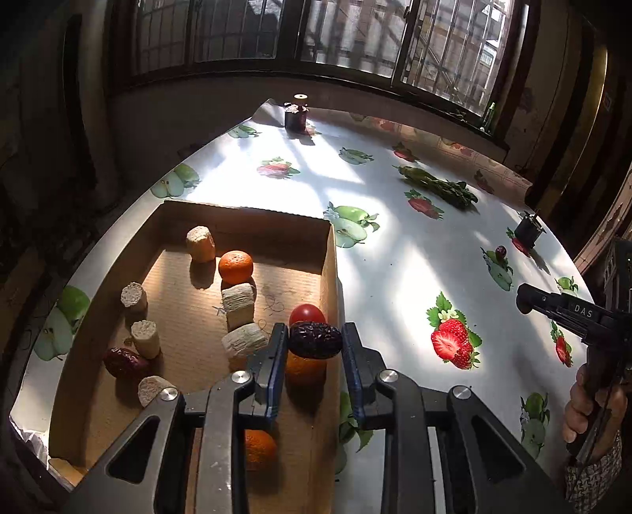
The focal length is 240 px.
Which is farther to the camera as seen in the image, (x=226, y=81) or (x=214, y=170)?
(x=226, y=81)

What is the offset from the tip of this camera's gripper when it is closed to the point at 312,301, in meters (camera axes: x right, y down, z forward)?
(-0.002, -0.003, 0.091)

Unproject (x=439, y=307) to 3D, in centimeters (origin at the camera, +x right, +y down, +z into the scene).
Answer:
(13.8, 4.5, 24.1)

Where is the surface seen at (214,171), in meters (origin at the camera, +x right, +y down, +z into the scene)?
(-0.166, -0.157, 0.357)

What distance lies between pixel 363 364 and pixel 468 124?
4.680 ft

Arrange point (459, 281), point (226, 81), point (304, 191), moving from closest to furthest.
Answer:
point (459, 281), point (304, 191), point (226, 81)

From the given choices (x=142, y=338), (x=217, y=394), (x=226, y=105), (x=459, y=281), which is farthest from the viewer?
(x=226, y=105)

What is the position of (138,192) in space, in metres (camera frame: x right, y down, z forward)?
(-1.378, -0.576, 1.460)

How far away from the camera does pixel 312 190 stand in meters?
0.35

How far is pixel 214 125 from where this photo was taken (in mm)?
1165

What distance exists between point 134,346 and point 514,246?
60.4cm

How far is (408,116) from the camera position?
100.5cm

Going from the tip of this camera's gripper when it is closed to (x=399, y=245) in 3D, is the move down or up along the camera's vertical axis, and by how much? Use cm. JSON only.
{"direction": "up", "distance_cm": 6.2}

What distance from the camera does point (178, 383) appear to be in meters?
0.15

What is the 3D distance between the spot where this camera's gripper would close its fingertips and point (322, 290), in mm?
95

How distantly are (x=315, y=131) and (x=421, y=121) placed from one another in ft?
2.68

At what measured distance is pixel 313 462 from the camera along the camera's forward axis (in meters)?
0.13

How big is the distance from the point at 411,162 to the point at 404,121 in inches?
28.99

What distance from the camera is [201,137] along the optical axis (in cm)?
121.6

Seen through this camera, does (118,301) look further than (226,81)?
No

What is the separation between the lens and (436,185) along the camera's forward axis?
424 mm

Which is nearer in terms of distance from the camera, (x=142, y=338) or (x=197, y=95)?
(x=142, y=338)

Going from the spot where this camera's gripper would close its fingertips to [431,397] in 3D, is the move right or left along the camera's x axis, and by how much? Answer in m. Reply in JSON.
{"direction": "right", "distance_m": 0.040}

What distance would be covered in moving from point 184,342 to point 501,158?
163.8cm

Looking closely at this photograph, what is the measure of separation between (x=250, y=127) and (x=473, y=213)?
53.7 cm

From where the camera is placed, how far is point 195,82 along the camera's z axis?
95.9 cm

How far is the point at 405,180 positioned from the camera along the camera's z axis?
44.0 centimetres
